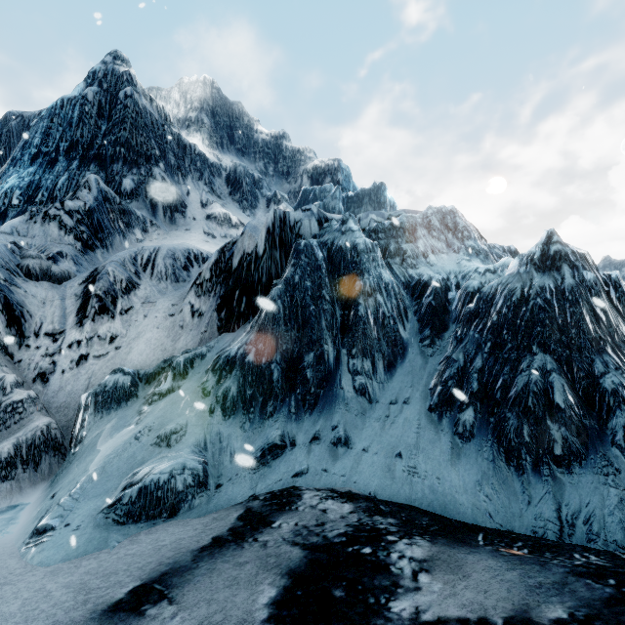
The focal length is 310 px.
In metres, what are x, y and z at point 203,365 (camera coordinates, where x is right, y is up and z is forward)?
(-1.95, -0.95, 5.60)

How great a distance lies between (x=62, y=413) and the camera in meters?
5.20

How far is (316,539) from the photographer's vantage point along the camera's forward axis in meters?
2.35

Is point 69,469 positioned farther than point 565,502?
Yes

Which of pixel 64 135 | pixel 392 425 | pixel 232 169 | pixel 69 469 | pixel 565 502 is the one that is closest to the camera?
pixel 565 502

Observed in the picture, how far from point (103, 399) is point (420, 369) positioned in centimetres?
510

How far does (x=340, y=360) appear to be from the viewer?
490cm

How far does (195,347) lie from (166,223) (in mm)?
11725

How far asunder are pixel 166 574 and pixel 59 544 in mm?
1385

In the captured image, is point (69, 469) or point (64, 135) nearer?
point (69, 469)

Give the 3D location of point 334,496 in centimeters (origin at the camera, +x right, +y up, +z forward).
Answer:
(21, -178, 303)

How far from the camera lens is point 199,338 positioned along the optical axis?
6.50 m

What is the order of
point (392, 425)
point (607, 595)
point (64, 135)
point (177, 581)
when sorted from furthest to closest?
point (64, 135)
point (392, 425)
point (177, 581)
point (607, 595)

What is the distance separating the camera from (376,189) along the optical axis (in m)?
25.7

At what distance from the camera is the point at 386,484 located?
327 centimetres

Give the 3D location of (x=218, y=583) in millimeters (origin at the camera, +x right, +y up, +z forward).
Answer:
(-645, -1855, 2139)

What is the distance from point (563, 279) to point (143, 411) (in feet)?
20.7

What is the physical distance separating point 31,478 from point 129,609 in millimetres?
3447

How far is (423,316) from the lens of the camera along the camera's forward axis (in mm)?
5375

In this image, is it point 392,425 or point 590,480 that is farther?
point 392,425

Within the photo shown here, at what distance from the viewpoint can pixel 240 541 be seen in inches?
102

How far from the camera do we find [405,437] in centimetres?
375

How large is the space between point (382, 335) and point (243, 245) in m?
3.69
